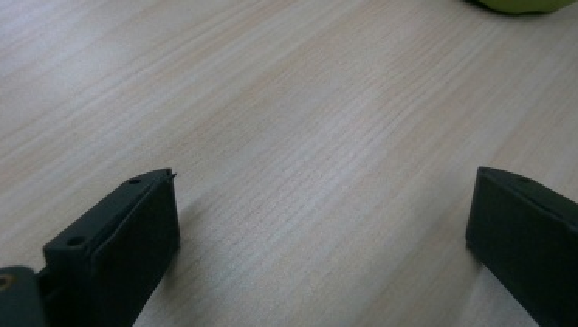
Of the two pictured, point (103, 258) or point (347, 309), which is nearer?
point (103, 258)

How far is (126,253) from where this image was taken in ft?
0.220

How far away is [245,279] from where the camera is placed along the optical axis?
9.7 centimetres

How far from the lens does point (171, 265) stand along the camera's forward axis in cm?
9.9

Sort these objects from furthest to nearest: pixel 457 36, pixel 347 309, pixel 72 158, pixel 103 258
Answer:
pixel 457 36, pixel 72 158, pixel 347 309, pixel 103 258

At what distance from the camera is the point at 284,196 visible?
0.108 meters

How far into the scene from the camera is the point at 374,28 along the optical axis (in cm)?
14.3

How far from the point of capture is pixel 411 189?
109 mm

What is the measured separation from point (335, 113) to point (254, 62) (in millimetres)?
40

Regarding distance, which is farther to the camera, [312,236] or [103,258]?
[312,236]

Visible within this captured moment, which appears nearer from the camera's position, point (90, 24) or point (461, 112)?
point (461, 112)

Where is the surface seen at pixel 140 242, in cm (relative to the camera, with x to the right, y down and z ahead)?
(-3.1, 1.7, 7.2)

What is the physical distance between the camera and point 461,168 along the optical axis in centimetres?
11.2

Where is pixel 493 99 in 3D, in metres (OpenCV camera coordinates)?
(0.078, -0.024, 0.125)

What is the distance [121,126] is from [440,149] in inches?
4.45

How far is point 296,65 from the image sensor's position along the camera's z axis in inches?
5.25

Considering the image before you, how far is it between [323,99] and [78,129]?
89mm

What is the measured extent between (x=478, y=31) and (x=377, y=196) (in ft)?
0.301

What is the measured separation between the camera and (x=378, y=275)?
97 millimetres

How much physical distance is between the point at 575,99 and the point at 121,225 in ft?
0.516

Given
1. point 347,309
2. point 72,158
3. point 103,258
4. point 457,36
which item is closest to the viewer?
point 103,258

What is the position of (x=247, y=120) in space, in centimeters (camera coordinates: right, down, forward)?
(-1.5, -1.6, 12.2)

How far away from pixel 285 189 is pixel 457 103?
7.3cm
